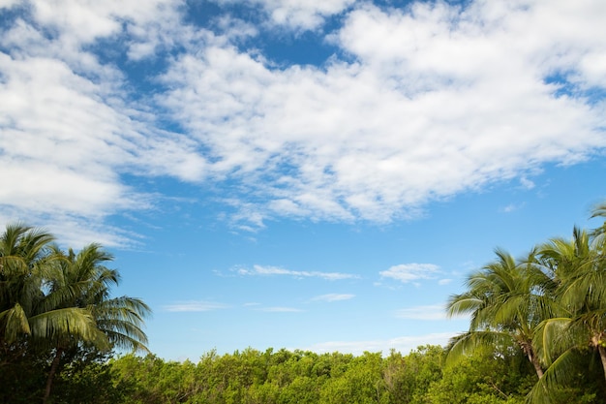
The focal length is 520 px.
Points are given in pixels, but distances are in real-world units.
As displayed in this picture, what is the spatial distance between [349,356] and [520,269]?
2338 cm

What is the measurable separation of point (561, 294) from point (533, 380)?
566 centimetres

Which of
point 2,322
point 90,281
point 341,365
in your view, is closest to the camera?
point 2,322

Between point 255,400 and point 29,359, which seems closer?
point 29,359

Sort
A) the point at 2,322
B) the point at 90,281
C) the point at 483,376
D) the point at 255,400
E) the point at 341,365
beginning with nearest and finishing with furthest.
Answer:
the point at 2,322
the point at 90,281
the point at 483,376
the point at 255,400
the point at 341,365

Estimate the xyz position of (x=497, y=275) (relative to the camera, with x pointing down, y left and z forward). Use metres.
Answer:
(2.42, -6.39, 17.00)

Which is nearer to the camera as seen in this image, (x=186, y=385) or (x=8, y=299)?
(x=8, y=299)

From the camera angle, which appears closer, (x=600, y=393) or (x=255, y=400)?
(x=600, y=393)

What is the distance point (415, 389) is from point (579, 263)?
1565cm

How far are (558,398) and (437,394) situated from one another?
16.0 ft

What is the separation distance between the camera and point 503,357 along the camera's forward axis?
18812mm

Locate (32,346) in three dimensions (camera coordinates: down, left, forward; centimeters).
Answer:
(374, 701, 1338)

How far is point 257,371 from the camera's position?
33062mm

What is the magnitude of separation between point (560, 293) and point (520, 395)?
214 inches

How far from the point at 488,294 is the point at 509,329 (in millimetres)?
1349

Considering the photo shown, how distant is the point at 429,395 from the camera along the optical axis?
20.0m

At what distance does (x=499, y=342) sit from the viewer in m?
16.4

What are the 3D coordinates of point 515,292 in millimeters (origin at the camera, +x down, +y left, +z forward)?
(2637, -6225, 15117)

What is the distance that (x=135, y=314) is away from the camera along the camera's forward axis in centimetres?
1564

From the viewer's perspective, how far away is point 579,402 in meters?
15.1

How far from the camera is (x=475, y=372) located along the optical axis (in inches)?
726

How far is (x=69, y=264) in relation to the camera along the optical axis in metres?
14.7

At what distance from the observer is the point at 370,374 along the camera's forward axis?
27.5 metres
